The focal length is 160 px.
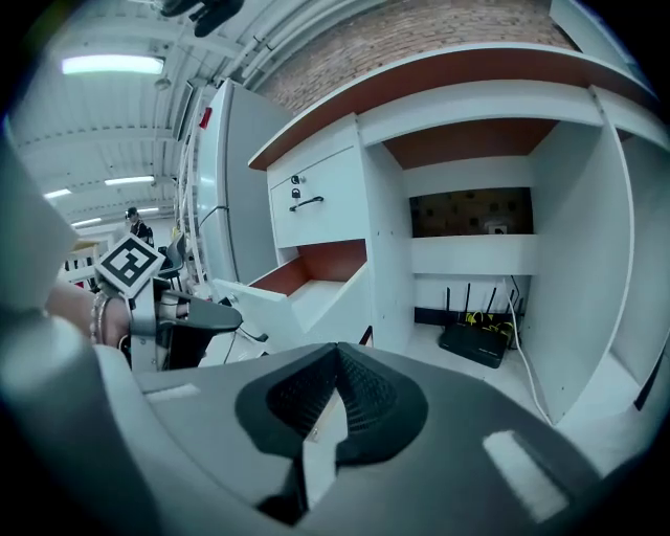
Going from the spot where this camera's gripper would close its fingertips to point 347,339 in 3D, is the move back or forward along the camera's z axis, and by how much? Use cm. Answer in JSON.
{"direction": "forward", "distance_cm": 13.9}

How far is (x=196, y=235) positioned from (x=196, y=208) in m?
0.18

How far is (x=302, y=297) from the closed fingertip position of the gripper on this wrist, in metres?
0.37

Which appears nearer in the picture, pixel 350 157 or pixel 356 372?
pixel 356 372

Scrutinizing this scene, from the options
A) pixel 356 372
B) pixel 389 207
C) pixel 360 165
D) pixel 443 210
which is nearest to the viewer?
pixel 356 372

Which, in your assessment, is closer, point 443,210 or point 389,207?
point 389,207

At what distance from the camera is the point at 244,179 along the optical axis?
676 mm

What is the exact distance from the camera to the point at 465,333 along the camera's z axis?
0.50m

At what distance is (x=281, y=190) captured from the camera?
16.23 inches

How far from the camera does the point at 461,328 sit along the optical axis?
54.1cm

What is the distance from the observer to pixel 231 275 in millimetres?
657

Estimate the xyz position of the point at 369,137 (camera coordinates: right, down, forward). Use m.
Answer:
(0.061, -0.246, 0.255)

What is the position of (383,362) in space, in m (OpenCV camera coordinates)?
(0.025, 0.054, 0.077)

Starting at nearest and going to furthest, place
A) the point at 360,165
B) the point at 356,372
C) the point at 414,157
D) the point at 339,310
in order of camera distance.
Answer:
1. the point at 356,372
2. the point at 339,310
3. the point at 360,165
4. the point at 414,157

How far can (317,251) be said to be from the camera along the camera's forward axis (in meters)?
0.50

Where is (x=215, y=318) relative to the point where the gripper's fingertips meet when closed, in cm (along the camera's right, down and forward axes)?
(-14.2, 1.3, 5.3)

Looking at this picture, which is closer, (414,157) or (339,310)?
(339,310)

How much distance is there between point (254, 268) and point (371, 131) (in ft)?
2.46

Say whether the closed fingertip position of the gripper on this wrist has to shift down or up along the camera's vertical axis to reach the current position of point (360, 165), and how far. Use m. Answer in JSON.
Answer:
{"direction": "up", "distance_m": 0.239}

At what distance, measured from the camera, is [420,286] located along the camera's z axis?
0.69 metres

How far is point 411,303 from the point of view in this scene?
620mm

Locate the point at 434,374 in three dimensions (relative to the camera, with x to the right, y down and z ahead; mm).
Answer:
(47, 53, 60)

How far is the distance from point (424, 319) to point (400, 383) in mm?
785

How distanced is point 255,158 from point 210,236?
56.6cm

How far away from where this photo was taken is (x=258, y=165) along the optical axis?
412mm

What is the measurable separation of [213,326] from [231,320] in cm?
2.6

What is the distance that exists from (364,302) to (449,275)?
535 millimetres
